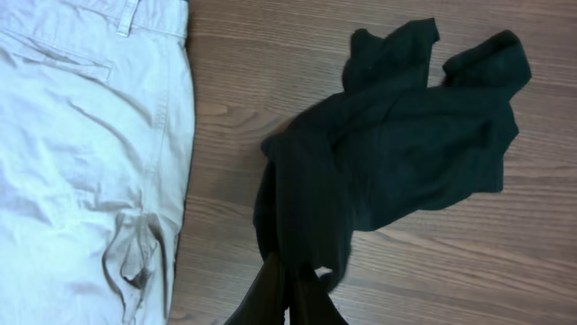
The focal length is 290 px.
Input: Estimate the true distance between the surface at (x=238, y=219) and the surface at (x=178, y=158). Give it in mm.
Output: about 110 mm
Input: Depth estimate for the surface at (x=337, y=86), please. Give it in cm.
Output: about 37.5 cm
